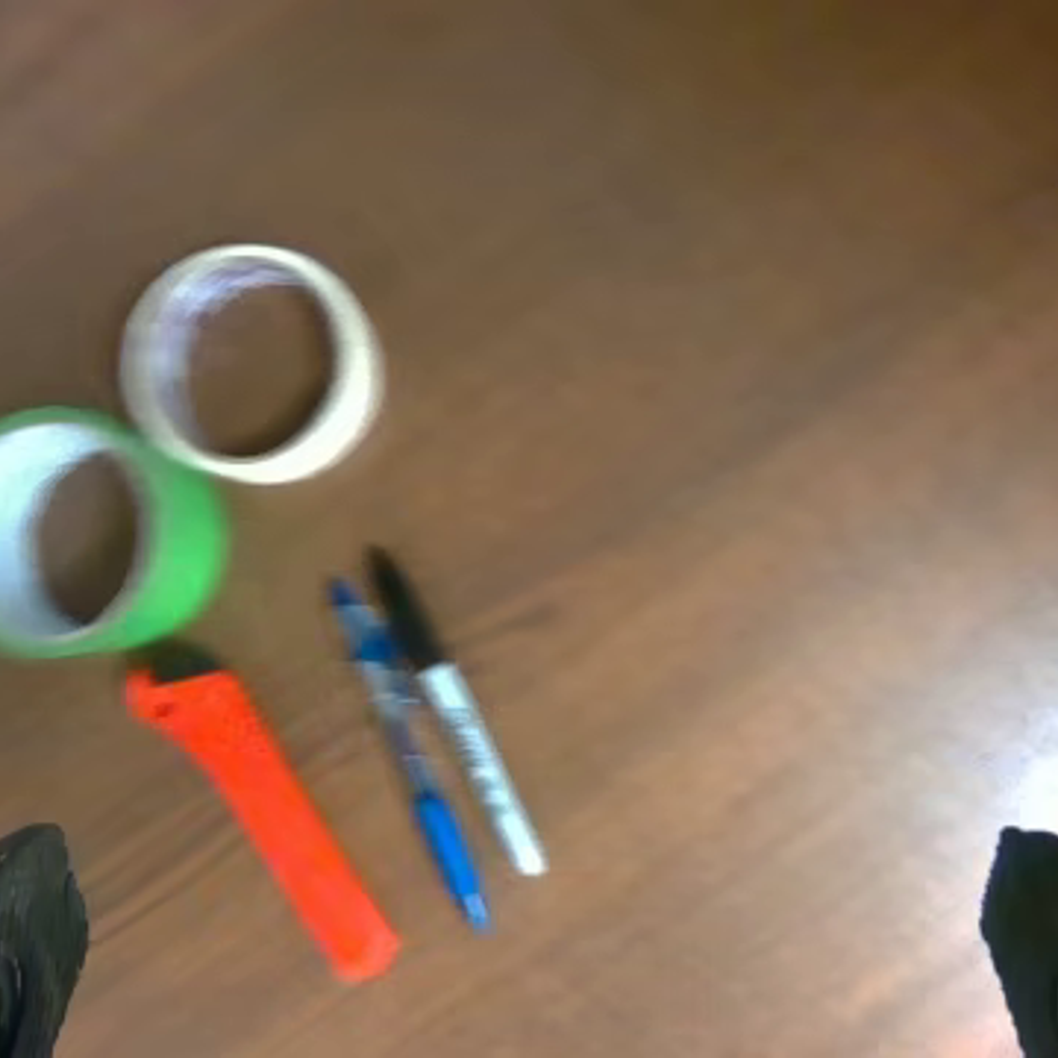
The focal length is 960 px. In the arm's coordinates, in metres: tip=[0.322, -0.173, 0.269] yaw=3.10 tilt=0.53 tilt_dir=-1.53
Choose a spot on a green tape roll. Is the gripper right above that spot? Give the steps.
Green tape roll: at (4, 468)
Going straight down, the gripper lands at: (578, 686)
Gap right in the image ≈ -0.214 m
Gap up in the image ≈ 0.081 m
Image right, in the arm's axes = (cos(yaw), sin(yaw)) = (cos(3.10), sin(3.10)) = (-0.999, 0.042)
Image up, in the arm's axes = (-sin(yaw), cos(yaw)) = (-0.042, -0.999)
Move = gap right × image right + gap up × image up = -0.214 × (-0.999, 0.042) + 0.081 × (-0.042, -0.999) = (0.210, -0.090) m
New position = tip + move = (0.322, -0.173) + (0.210, -0.090) = (0.532, -0.263) m
Distance to move = √(0.210² + (-0.090)²) = 0.228 m
Lined up (within 0.02 m)? 0.228 ≥ 0.02, so no
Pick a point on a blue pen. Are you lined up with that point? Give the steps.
Blue pen: at (368, 645)
Going straight down, the gripper lands at: (578, 686)
Gap right in the image ≈ -0.083 m
Gap up in the image ≈ 0.017 m
Image right, in the arm's axes = (cos(yaw), sin(yaw)) = (cos(3.10), sin(3.10)) = (-0.999, 0.042)
Image up, in the arm's axes = (-sin(yaw), cos(yaw)) = (-0.042, -0.999)
Move = gap right × image right + gap up × image up = -0.083 × (-0.999, 0.042) + 0.017 × (-0.042, -0.999) = (0.082, -0.020) m
New position = tip + move = (0.322, -0.173) + (0.082, -0.020) = (0.404, -0.193) m
Distance to move = √(0.082² + (-0.020)²) = 0.084 m
Lined up (within 0.02 m)? 0.084 ≥ 0.02, so no
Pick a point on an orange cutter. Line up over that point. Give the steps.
Orange cutter: at (186, 695)
Going straight down, the gripper lands at: (578, 686)
Gap right in the image ≈ -0.151 m
Gap up in the image ≈ -0.003 m
Image right, in the arm's axes = (cos(yaw), sin(yaw)) = (cos(3.10), sin(3.10)) = (-0.999, 0.042)
Image up, in the arm's axes = (-sin(yaw), cos(yaw)) = (-0.042, -0.999)
Move = gap right × image right + gap up × image up = -0.151 × (-0.999, 0.042) + (-0.003) × (-0.042, -0.999) = (0.151, -0.003) m
New position = tip + move = (0.322, -0.173) + (0.151, -0.003) = (0.473, -0.176) m
Distance to move = √(0.151² + (-0.003)²) = 0.151 m
Lined up before the move (within 0.02 m)? 0.151 ≥ 0.02, so no
